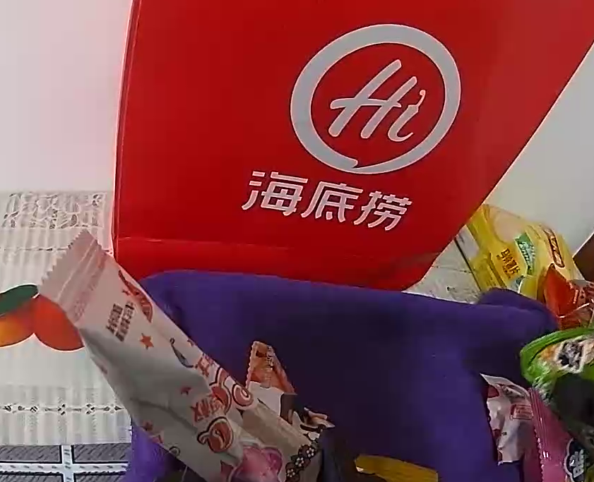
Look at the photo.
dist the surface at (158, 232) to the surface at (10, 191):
0.162 m.
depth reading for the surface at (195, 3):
0.141 m.
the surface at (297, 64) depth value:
0.171 m.
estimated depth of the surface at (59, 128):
0.271 m.
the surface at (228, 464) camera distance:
0.081 m.
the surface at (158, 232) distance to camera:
0.225 m.
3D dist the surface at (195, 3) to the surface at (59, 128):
0.183 m.
